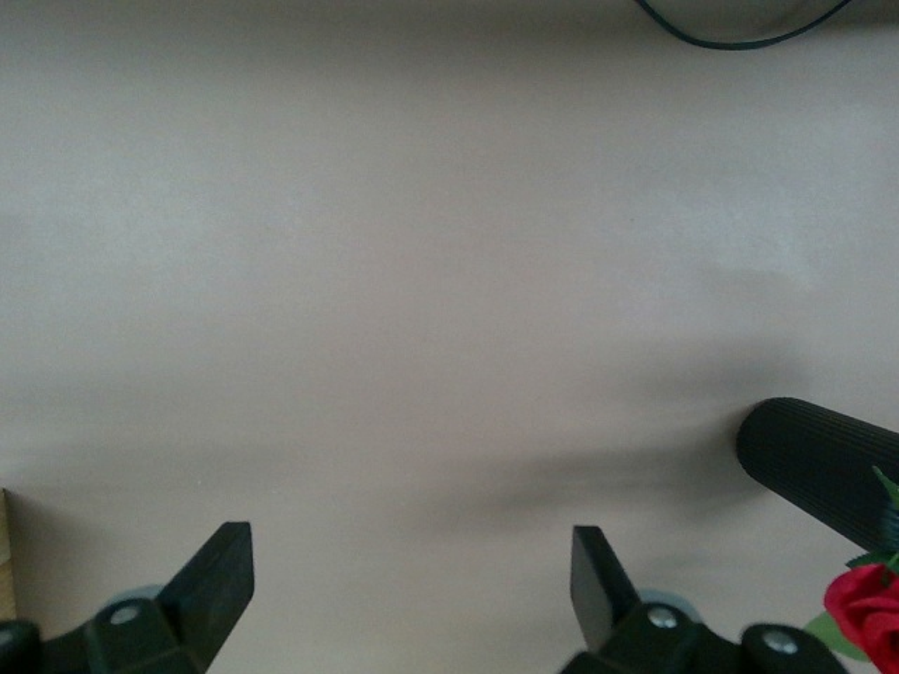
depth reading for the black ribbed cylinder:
43.1 cm
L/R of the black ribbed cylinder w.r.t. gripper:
Right
